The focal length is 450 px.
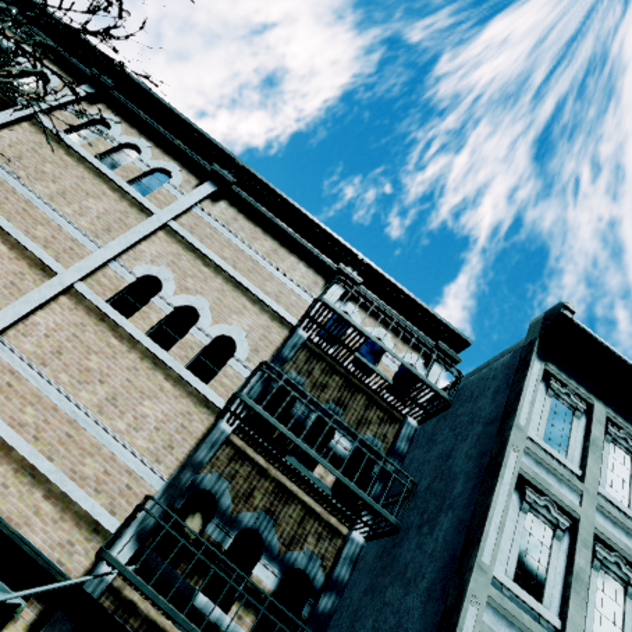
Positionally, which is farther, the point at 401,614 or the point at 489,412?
the point at 489,412

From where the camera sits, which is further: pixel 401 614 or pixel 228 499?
pixel 401 614

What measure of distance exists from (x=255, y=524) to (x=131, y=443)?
242 centimetres

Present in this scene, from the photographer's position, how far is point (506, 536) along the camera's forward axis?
811cm

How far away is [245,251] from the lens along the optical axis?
10.3 metres

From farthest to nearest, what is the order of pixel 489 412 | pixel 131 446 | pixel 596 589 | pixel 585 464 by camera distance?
pixel 489 412 → pixel 585 464 → pixel 596 589 → pixel 131 446

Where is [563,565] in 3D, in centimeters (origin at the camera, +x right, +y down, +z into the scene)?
(440, 446, 827)

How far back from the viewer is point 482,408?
11245 millimetres

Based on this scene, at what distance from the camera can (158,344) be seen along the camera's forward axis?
8480mm

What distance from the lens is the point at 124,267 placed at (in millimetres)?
8802

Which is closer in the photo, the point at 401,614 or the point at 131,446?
the point at 131,446

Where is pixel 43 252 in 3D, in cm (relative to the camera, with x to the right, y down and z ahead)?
(-516, -120, 823)

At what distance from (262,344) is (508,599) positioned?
609 centimetres

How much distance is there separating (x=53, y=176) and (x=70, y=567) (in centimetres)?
752

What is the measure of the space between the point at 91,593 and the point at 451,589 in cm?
546

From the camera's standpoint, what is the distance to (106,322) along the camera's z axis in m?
8.12

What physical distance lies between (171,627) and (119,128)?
10.4 m

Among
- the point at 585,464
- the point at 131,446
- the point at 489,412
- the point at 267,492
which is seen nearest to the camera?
the point at 131,446

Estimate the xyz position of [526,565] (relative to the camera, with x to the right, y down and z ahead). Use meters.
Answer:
(3.63, 4.31, 7.98)

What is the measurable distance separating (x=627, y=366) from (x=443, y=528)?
6.09 m

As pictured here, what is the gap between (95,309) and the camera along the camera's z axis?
8.16 metres

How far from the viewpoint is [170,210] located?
9.84m

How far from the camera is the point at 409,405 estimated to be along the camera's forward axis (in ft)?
30.5
